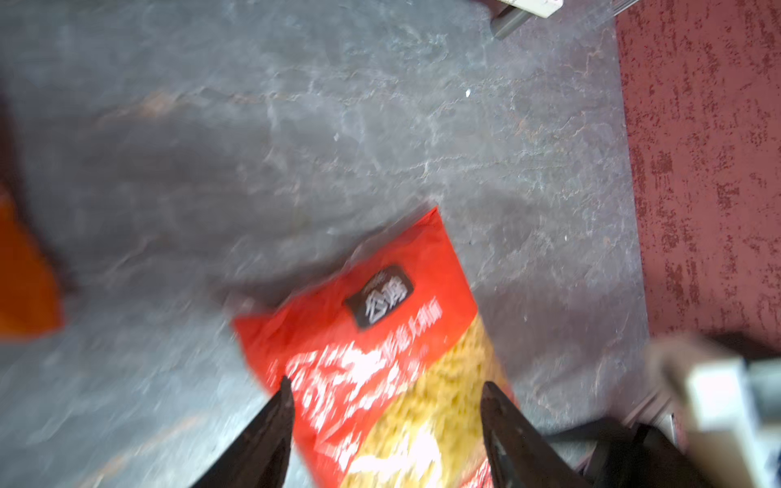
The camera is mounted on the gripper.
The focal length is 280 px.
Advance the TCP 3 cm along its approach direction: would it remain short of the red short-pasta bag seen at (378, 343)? Yep
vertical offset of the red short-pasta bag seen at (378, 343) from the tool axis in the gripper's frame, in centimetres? The up/down move of the end effector in its own frame that lines it up with the red short-pasta bag seen at (378, 343) is 3.7 cm down.
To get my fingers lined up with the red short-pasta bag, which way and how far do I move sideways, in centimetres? 0.4 cm left to line up with the red short-pasta bag.
